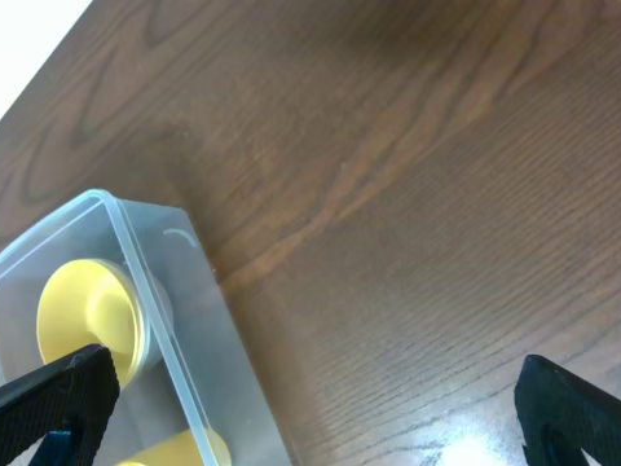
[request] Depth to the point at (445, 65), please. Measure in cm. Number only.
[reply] 30.0
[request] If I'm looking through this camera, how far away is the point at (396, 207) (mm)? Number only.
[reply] 315
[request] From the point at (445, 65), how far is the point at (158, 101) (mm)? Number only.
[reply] 266
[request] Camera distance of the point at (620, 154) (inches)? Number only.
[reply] 10.2
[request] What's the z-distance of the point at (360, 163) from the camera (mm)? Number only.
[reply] 326
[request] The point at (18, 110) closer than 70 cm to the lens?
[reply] yes
